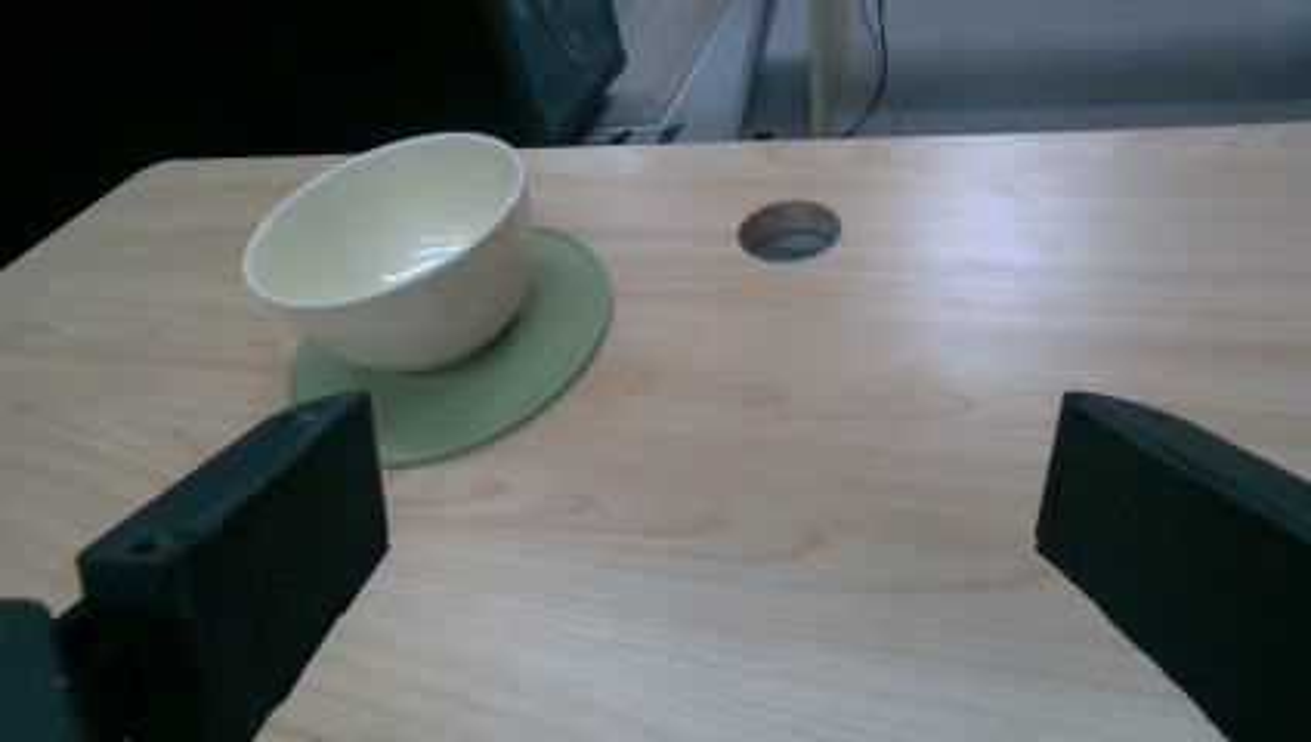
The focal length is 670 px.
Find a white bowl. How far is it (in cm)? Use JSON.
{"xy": [388, 255], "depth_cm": 34.0}
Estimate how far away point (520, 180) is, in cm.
27.0
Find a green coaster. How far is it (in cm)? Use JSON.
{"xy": [449, 409], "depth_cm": 28.4}
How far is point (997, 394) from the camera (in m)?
0.24
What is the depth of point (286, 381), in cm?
32.7
